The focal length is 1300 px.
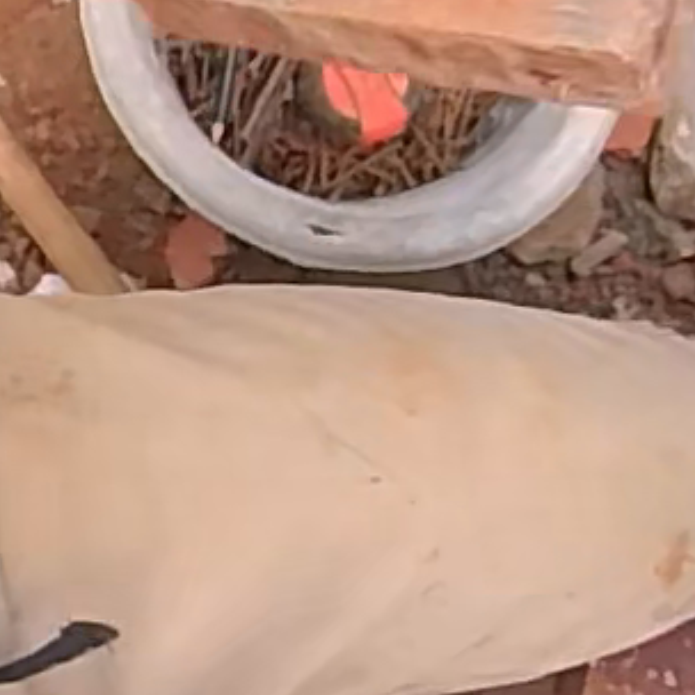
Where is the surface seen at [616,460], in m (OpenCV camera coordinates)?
(0.098, 0.042, 0.495)

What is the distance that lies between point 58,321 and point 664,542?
9.61 inches

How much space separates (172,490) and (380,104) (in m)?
0.27

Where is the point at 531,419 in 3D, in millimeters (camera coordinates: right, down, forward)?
(66, 26, 485)

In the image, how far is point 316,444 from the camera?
1.523 ft

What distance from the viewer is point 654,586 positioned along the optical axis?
0.52 meters

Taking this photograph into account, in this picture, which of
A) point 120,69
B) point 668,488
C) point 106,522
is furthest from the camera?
point 120,69

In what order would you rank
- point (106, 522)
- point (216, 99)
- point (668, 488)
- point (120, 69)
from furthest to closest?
1. point (216, 99)
2. point (120, 69)
3. point (668, 488)
4. point (106, 522)

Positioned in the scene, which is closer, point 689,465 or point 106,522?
point 106,522

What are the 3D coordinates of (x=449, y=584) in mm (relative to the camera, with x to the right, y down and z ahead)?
(38, 89, 495)

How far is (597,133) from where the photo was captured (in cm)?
63.5

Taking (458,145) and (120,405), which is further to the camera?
(458,145)

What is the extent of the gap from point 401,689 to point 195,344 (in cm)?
16.5

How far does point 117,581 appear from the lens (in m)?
0.45

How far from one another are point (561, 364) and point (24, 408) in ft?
0.67

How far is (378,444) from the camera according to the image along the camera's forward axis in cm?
46.8

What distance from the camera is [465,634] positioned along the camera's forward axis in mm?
510

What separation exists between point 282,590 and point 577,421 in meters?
0.13

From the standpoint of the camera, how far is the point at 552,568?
50.2 centimetres

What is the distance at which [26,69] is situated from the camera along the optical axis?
770 millimetres

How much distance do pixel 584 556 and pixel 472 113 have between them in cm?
27.5

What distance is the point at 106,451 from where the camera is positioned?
454 millimetres

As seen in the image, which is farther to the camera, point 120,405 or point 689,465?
point 689,465
